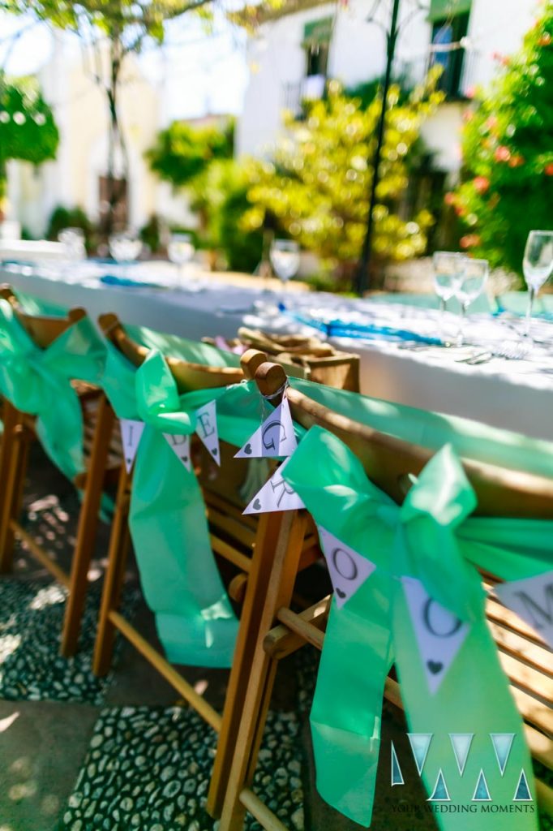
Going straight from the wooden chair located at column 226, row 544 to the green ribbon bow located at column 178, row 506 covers 0.107 m.
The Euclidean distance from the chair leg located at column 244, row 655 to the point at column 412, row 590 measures 0.430 m.
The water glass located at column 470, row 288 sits 1.301 m from the camera.
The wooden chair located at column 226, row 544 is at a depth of 1.208 m.
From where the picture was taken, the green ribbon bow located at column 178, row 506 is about 1.171 m away.
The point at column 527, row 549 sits 0.708 m from the camera.
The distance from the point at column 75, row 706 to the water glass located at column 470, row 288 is 1.052 m.
